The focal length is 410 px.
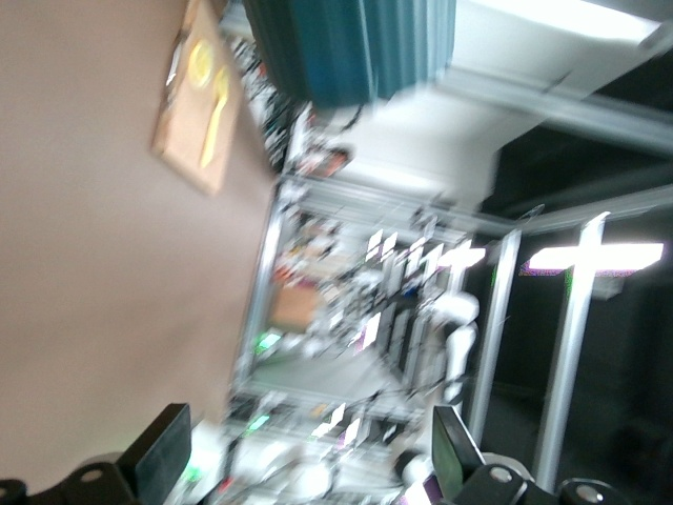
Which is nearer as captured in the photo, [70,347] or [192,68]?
[70,347]

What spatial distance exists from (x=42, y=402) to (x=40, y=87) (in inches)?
12.23

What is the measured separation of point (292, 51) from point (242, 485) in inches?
53.39

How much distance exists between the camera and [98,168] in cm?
43.2

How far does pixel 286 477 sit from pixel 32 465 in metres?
0.971

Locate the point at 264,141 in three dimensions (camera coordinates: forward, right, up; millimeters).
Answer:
(1402, -259, 397)

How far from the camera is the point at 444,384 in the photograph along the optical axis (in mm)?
1278

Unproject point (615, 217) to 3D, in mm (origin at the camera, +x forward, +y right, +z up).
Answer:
(1344, 918, 132)

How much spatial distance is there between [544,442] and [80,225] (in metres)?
1.595

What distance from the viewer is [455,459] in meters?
0.117

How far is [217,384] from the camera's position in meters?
1.521

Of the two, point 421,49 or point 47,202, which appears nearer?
point 421,49

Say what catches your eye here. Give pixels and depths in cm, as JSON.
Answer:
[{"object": "cup", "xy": [352, 48], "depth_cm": 12.7}]

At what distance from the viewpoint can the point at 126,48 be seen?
0.439 m

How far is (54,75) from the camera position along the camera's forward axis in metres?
0.340

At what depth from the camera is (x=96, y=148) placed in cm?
42.2

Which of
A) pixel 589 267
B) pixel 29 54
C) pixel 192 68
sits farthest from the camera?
pixel 589 267

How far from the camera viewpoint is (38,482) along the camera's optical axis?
44.8cm
